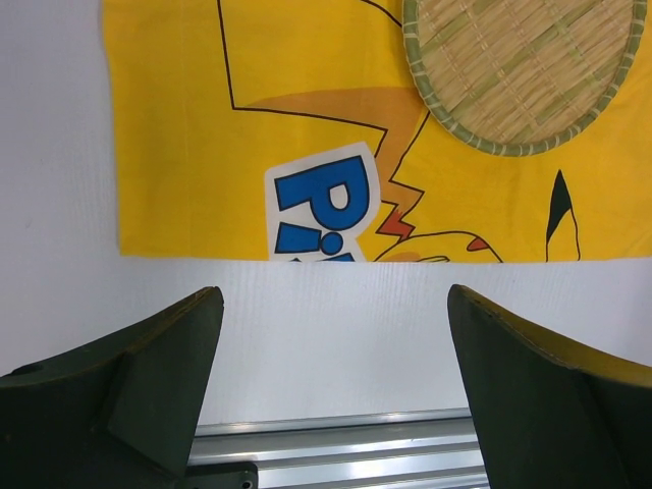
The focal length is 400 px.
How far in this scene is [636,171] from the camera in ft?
1.09

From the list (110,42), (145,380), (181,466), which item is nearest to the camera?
(145,380)

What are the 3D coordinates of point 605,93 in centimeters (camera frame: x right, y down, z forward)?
(19.9, -11.0, 28.5)

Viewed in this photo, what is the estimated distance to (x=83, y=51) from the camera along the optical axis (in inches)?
9.03

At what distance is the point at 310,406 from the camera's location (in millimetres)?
333

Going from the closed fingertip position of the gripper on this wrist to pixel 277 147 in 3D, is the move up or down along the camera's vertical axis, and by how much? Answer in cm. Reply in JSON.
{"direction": "up", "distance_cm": 8.5}

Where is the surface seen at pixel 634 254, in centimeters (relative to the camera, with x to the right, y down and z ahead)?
(27.6, 0.8, 35.8)

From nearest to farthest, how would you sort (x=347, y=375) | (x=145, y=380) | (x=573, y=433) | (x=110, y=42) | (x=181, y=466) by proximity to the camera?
(x=573, y=433), (x=145, y=380), (x=181, y=466), (x=110, y=42), (x=347, y=375)

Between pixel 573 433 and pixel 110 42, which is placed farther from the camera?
pixel 110 42

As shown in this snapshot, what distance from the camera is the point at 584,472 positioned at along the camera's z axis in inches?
2.78

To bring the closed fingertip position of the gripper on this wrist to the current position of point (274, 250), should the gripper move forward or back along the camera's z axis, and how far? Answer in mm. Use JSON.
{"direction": "forward", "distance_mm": 137}

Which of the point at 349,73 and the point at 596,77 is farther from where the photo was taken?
the point at 596,77

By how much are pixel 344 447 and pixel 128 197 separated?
27.1 centimetres

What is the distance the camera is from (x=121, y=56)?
0.762 ft

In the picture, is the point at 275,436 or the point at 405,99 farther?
the point at 275,436

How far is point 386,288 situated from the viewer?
1.036 feet

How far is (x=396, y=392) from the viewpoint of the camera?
1.140 ft

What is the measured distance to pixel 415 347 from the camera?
33.8cm

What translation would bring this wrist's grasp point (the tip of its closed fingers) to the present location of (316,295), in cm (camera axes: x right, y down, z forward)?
(-1.2, 2.0, 15.6)

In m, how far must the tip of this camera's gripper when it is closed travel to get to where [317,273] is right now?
0.15

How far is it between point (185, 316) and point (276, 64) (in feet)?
0.63

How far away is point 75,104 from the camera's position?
0.774 ft

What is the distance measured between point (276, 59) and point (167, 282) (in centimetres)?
16.7

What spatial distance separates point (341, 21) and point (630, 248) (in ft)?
1.04

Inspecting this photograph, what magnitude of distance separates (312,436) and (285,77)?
286 mm

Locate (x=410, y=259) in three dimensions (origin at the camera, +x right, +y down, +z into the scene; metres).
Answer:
(0.062, 0.011, 0.311)
